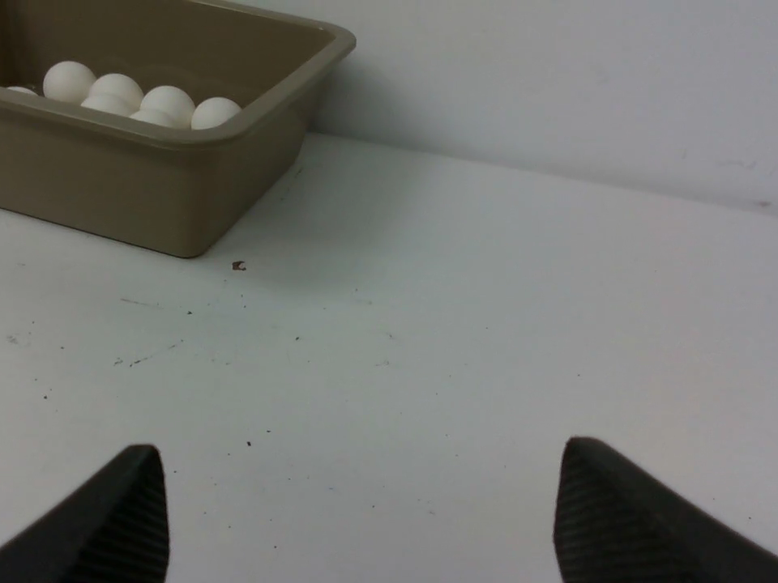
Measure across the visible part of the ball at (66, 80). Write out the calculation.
Physical size ≈ 3.6 cm
Endpoints: (44, 77), (90, 85)
Apparent size = sqrt((90 - 44)^2 + (85 - 77)^2) = 47 px
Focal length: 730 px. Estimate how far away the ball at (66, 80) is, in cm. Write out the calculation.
Depth = focal length * physical size / apparent size = 730 * 3.6 / 47 = 55.9 cm
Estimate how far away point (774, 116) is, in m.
0.51
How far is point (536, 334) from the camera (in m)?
0.40
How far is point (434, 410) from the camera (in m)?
0.35
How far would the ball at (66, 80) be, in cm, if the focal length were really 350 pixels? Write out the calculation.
Depth = focal length * physical size / apparent size = 350 * 3.6 / 47 = 26.8 cm
